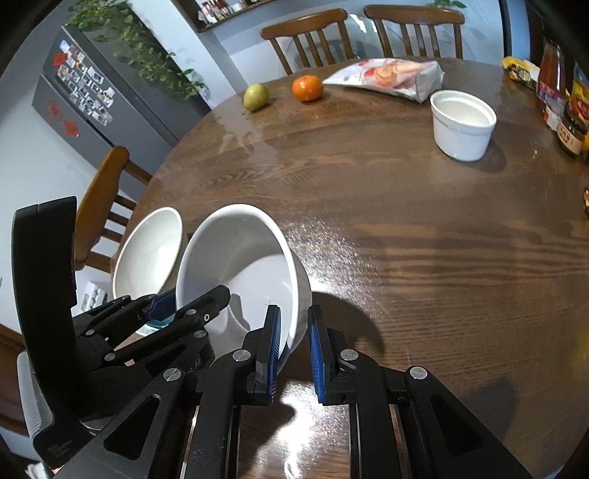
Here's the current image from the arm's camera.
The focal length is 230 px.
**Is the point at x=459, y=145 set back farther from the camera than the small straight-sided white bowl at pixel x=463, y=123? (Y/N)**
Y

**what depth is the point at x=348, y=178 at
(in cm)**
About 26.4 cm

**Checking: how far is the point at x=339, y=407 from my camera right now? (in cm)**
About 15.0 cm

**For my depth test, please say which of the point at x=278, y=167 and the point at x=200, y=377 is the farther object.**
The point at x=278, y=167

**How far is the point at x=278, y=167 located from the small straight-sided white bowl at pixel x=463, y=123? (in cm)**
About 25.2 cm

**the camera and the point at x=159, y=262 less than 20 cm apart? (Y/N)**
N

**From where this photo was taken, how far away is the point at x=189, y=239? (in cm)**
About 30.3 cm

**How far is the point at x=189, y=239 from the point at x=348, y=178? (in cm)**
About 23.1 cm

